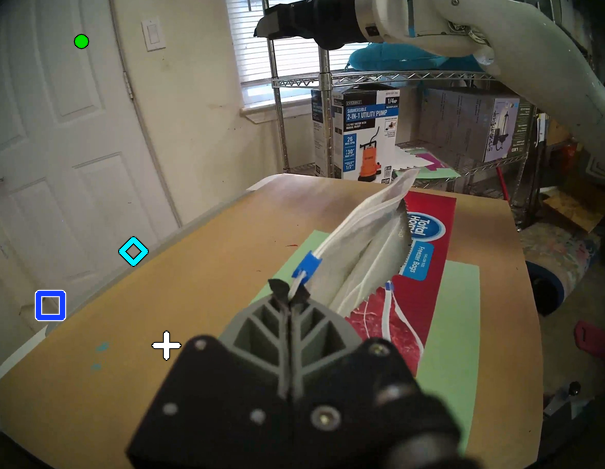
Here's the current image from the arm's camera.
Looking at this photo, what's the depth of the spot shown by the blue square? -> About 1.049 meters
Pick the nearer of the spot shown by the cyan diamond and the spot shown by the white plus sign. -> The spot shown by the white plus sign
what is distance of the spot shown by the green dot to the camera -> About 0.645 meters
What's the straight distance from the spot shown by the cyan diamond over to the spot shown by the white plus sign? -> About 1.154 meters
